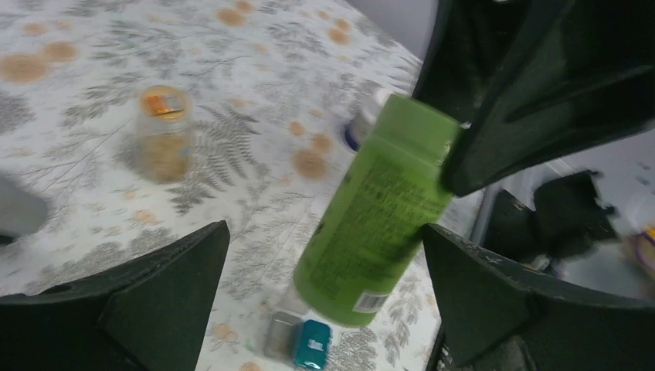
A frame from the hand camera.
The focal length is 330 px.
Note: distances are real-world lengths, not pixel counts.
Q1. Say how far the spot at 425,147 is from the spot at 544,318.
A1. Estimated: 0.077 m.

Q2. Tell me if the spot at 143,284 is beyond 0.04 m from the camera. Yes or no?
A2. yes

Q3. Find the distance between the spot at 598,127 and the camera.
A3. Estimated at 0.128 m.

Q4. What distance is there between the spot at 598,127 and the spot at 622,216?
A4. Approximately 0.301 m.

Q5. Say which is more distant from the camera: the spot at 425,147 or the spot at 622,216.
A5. The spot at 622,216 is farther.

